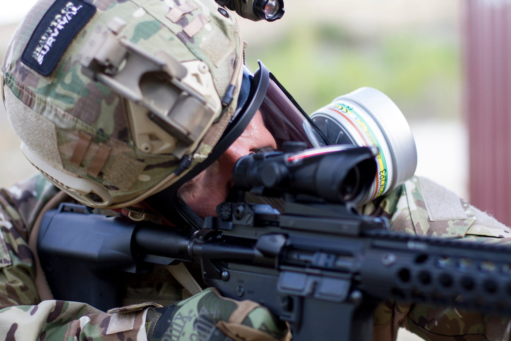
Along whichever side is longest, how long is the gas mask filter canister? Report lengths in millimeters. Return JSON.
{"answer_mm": 113}
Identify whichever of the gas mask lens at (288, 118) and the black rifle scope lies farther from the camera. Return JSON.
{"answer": "gas mask lens"}
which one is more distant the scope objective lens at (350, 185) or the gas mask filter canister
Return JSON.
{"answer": "gas mask filter canister"}
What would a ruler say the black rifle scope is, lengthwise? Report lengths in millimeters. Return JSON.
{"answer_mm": 122}
